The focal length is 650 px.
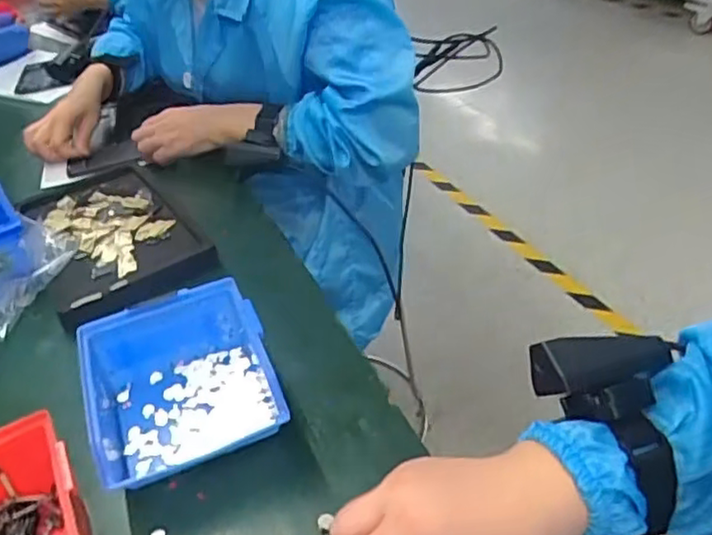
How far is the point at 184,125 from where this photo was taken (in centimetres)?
75.8

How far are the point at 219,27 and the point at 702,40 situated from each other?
1702mm

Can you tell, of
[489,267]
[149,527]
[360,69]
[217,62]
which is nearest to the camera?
[149,527]

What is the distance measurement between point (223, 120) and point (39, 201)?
241mm

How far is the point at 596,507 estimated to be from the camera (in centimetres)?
33.7

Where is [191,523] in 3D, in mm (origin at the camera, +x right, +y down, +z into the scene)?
(-104, 161, 412)

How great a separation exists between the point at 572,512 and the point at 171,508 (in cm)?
24.4

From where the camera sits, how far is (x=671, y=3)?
1970 mm

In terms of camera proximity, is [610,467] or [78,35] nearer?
[610,467]

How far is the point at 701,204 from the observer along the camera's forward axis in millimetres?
2071

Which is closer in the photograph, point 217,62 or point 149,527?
point 149,527

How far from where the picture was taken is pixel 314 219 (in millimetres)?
909

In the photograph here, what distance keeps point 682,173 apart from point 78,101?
73.93 inches

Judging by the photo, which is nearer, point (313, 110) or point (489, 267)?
point (313, 110)

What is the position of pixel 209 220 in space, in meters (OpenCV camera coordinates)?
(-0.149, -0.048, 0.655)

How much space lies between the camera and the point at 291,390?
49.6 centimetres

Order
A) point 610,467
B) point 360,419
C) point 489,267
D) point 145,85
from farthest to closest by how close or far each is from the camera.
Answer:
point 489,267, point 145,85, point 360,419, point 610,467

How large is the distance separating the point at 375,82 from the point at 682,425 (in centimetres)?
44.4

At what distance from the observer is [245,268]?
60.6 centimetres

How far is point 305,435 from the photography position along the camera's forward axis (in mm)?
458

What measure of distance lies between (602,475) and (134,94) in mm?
846

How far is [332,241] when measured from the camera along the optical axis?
87.2 cm

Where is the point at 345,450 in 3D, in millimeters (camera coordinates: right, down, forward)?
(-8, 123, 446)
